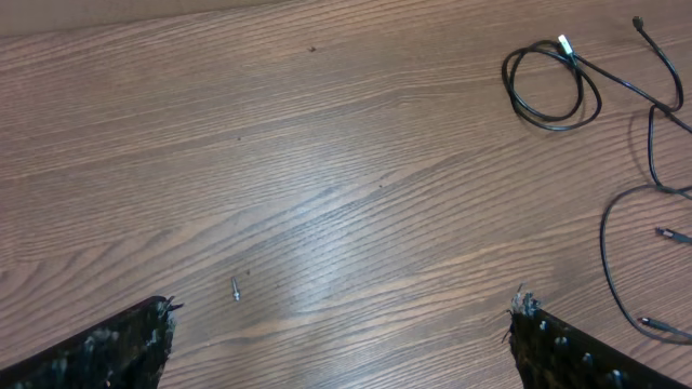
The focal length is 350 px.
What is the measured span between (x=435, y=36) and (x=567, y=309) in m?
0.39

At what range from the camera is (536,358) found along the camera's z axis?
0.273 feet

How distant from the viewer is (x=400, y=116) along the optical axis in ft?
1.45

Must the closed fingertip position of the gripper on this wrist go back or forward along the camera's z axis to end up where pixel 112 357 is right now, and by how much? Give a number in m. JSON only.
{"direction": "back", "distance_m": 0.024}

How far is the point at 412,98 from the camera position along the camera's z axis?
17.74 inches

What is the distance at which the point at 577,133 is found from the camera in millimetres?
482

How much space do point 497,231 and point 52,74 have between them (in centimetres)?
54.0

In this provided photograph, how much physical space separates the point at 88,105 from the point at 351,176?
0.989ft

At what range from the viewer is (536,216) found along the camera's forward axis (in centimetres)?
44.0

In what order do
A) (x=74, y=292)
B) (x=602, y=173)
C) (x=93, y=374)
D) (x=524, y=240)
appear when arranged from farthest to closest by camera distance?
1. (x=602, y=173)
2. (x=524, y=240)
3. (x=74, y=292)
4. (x=93, y=374)

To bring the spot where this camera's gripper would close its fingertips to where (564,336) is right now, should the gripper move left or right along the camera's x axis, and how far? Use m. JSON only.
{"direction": "right", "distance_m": 0.047}

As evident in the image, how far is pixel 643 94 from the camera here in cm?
50.3

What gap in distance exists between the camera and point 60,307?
1.090 ft

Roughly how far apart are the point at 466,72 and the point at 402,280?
0.29 meters

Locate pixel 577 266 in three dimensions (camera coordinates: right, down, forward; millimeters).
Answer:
(286, 89, 433)

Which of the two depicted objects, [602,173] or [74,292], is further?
[602,173]

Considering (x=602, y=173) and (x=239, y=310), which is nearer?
(x=239, y=310)

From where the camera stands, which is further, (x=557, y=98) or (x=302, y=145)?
(x=557, y=98)

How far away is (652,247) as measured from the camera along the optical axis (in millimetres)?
457

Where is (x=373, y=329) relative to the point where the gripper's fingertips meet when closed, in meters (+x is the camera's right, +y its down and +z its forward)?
(0.029, 0.109, 0.279)

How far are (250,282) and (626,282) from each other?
460 millimetres

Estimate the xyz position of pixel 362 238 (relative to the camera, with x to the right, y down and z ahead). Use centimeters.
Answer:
(1.7, 4.9, 39.7)

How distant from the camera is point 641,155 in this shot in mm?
491

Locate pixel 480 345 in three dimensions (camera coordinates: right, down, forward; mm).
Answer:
(149, 168, 390)

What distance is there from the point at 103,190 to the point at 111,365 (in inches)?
14.17

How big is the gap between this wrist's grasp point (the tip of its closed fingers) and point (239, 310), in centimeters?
29.6

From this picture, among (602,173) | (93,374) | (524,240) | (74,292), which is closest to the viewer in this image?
(93,374)
